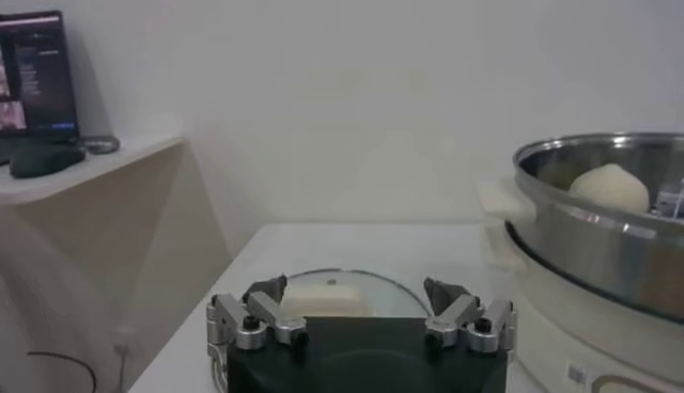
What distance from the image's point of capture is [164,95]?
0.737m

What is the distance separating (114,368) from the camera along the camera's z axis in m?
1.109

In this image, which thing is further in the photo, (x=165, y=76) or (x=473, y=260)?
(x=165, y=76)

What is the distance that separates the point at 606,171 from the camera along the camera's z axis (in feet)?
1.262

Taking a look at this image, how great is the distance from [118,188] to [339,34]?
25.06 inches

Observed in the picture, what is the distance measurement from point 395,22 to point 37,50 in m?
0.729

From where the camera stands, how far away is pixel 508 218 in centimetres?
31.8

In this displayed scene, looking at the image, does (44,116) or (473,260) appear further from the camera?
(44,116)

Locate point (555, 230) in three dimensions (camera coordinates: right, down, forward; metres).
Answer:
(0.174, 0.026, 0.287)

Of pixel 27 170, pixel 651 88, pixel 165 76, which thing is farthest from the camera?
pixel 165 76

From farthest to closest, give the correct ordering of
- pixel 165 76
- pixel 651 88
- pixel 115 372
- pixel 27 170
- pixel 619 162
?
1. pixel 115 372
2. pixel 165 76
3. pixel 651 88
4. pixel 27 170
5. pixel 619 162

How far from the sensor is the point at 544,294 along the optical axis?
317 mm

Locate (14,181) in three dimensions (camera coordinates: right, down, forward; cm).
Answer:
(-48.2, -2.5, 51.0)

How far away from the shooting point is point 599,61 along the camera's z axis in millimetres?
579

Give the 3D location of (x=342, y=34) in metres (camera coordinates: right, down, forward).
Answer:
(-0.002, -0.296, 0.635)

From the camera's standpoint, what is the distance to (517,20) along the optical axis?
58.0cm

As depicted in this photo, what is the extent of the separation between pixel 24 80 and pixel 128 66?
227 millimetres

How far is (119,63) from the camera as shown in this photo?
73.0 centimetres

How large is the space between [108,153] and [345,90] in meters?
0.449

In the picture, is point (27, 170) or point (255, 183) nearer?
point (27, 170)

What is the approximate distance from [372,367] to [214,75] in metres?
0.704

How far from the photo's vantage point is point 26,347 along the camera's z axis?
106.9cm

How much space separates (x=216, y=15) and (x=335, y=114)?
290 mm
